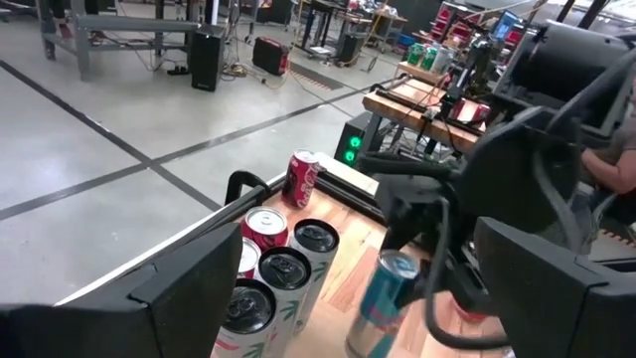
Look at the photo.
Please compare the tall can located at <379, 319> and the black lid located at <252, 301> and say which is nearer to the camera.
Between the black lid located at <252, 301> and the tall can located at <379, 319>, the nearer to the camera turns out to be the black lid.
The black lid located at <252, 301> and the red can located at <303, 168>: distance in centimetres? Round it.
The black lid located at <252, 301> and the red can located at <303, 168> are 42 centimeters apart.
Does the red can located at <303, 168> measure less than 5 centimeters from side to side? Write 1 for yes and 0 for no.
0
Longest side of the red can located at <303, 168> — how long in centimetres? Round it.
Taking its longest dimension, the red can located at <303, 168> measures about 12 centimeters.
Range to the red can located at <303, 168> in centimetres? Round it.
The picture puts the red can located at <303, 168> at a depth of 68 centimeters.
